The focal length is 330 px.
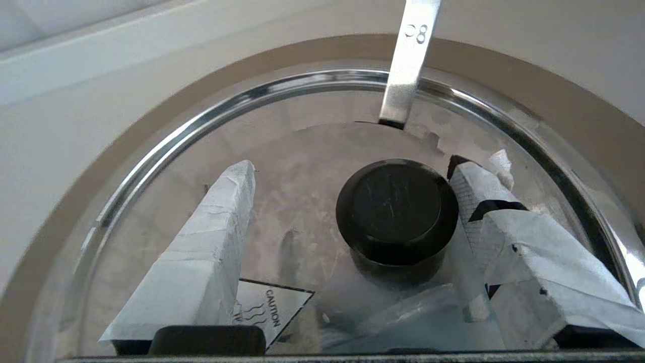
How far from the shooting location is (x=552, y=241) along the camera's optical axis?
8.0cm

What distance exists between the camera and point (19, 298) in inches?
6.01

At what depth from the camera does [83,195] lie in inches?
7.07

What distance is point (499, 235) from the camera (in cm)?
8.6

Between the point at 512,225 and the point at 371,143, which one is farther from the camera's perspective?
the point at 371,143

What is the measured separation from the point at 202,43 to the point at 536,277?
26.3cm

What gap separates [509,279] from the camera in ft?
0.267

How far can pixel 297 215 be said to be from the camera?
15.4cm

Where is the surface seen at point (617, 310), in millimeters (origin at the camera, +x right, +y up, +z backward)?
(58, -25, -63)

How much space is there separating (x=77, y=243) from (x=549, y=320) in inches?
7.64

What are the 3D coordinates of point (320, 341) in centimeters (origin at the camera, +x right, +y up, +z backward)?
(-0.2, -6.1, -12.4)

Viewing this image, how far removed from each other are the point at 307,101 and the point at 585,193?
141mm

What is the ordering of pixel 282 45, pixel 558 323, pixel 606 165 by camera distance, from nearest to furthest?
pixel 558 323 → pixel 606 165 → pixel 282 45

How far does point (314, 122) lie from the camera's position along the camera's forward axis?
0.184m

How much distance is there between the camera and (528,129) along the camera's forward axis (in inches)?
5.92

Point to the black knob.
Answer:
(397,209)

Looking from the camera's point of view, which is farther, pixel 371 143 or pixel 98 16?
pixel 98 16

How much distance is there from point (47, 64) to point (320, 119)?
21.8cm

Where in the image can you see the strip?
(408, 65)
